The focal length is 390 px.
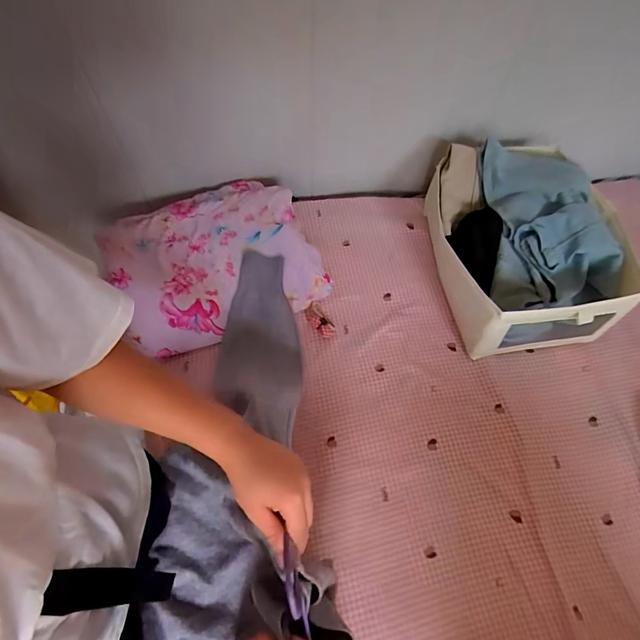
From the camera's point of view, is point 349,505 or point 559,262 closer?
point 349,505

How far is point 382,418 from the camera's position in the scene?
0.718 m

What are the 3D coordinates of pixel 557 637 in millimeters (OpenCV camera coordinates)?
(350, 467, 580)

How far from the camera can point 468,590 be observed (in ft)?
1.974

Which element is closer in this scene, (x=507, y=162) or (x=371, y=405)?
(x=371, y=405)

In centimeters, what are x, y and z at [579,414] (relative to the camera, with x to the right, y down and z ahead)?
(49.2, 17.9, 74.6)

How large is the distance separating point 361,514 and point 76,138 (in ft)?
2.609

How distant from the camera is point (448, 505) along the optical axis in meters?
0.654

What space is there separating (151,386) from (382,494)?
1.470ft

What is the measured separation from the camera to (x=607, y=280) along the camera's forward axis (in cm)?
73.4

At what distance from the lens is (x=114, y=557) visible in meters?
0.390

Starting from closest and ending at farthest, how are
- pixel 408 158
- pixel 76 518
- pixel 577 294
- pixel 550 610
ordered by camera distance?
pixel 76 518 → pixel 550 610 → pixel 577 294 → pixel 408 158

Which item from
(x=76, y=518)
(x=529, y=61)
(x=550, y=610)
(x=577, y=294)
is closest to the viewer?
(x=76, y=518)

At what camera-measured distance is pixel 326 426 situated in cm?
70.5

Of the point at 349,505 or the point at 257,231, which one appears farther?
the point at 257,231

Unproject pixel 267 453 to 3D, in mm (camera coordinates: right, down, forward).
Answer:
(-50, 128, 379)

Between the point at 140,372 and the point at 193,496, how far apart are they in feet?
1.090

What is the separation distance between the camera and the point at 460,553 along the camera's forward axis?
623 mm

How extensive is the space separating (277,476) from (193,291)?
48.5 centimetres

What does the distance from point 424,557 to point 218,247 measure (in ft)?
2.121

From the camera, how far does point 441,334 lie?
2.645 feet

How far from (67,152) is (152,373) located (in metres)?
0.568

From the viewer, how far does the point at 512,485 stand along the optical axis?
676mm
